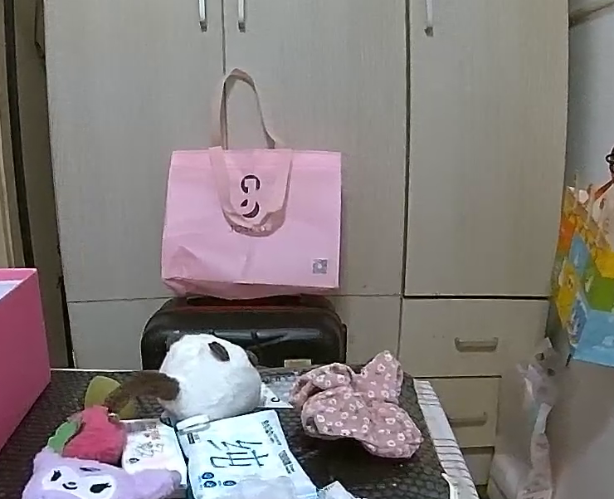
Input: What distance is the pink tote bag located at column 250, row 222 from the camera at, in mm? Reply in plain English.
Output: The camera sees the pink tote bag located at column 250, row 222 at a depth of 1091 millimetres.
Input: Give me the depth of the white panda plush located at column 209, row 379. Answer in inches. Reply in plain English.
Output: The white panda plush located at column 209, row 379 has a depth from the camera of 17.2 inches.
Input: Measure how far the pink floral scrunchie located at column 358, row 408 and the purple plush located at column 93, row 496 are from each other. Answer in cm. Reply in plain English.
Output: The pink floral scrunchie located at column 358, row 408 and the purple plush located at column 93, row 496 sit about 18.9 centimetres from each other.
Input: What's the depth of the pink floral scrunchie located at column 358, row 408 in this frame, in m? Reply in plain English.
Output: The distance between the lens and the pink floral scrunchie located at column 358, row 408 is 0.417 metres.
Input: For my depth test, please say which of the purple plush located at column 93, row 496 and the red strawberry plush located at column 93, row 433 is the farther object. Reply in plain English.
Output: Of the pair the purple plush located at column 93, row 496 and the red strawberry plush located at column 93, row 433, the one farther out is the red strawberry plush.
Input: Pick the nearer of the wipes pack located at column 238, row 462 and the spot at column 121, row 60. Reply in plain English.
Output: Comparing the wipes pack located at column 238, row 462 with the spot at column 121, row 60, the nearer to the camera is the wipes pack located at column 238, row 462.
